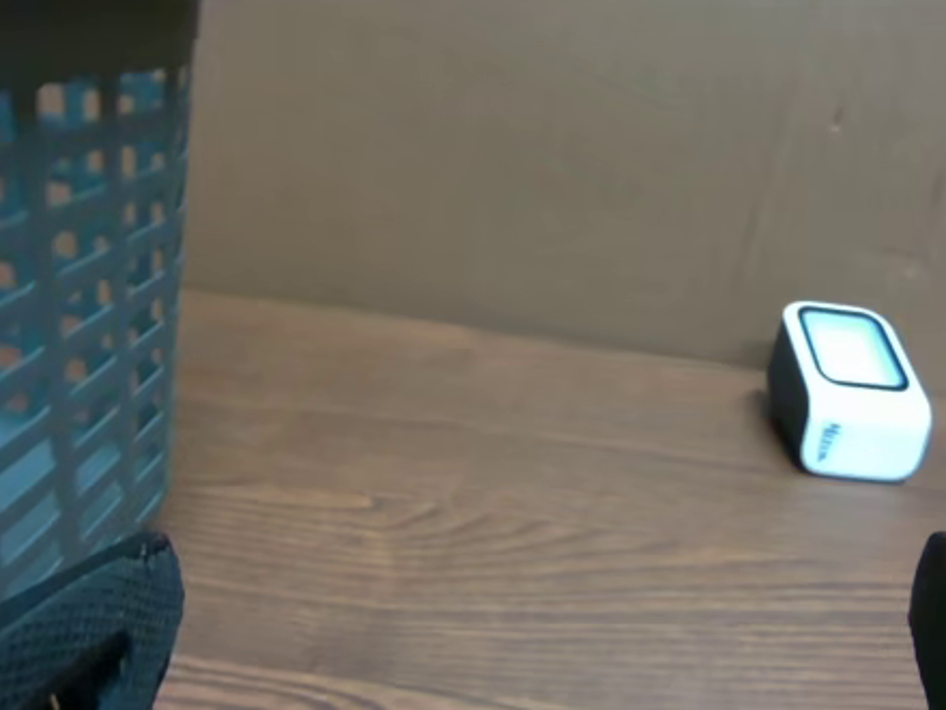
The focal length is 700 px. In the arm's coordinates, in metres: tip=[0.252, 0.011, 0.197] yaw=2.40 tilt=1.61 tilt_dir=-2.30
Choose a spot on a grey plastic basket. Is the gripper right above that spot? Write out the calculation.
Grey plastic basket: pixel (20, 35)
Spot straight below the gripper: below the image
Offset right in the image ≈ -0.145 m
Offset up in the image ≈ 0.123 m
Image right, in the arm's axes = (cos(yaw), sin(yaw)) = (cos(2.40), sin(2.40)) = (-0.737, 0.675)
Image up, in the arm's axes = (-sin(yaw), cos(yaw)) = (-0.675, -0.737)
Move = offset right * image right + offset up * image up = -0.145 * (-0.737, 0.675) + 0.123 * (-0.675, -0.737) = (0.024, -0.189) m
Goal = tip + move = (0.252, 0.011) + (0.024, -0.189) = (0.276, -0.178) m
Distance to move = sqrt(0.024^2 + (-0.189)^2) = 0.191 m
Lined up (within 0.02 m)? 0.191 >= 0.02, so no
